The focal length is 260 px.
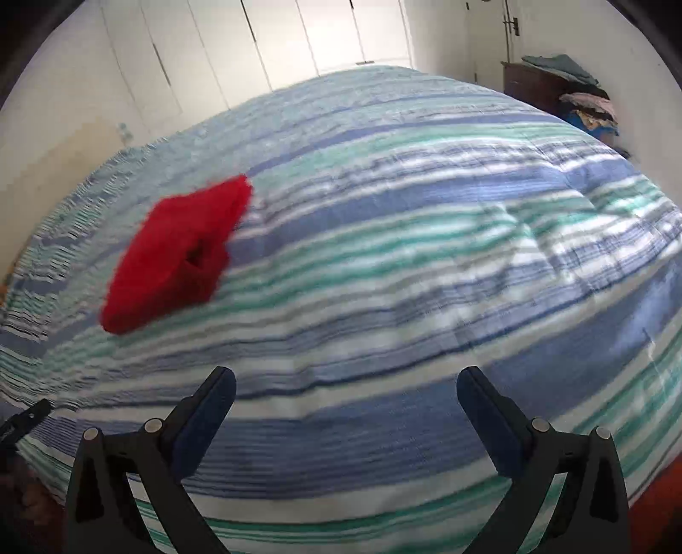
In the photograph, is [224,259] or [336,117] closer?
[224,259]

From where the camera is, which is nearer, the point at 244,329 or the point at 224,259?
the point at 244,329

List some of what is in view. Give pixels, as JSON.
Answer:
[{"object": "garment", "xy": [179, 255]}]

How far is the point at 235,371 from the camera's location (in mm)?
165

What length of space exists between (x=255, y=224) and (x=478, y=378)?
270mm

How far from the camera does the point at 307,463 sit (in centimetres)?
11.6

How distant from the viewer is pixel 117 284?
242mm

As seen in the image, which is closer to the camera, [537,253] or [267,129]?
[537,253]

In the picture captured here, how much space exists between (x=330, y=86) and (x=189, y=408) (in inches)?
43.68

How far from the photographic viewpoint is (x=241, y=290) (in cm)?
21.4

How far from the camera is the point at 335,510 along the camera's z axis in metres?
0.095

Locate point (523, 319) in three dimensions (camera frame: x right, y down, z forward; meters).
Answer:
(0.115, 0.018, 0.140)

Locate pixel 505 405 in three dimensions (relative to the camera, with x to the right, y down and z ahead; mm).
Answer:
(54, 38, 70)

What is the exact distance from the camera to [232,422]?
14.0 centimetres

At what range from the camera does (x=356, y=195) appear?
263mm

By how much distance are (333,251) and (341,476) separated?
167mm

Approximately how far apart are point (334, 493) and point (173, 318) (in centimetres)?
20.5

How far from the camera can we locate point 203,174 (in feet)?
1.542
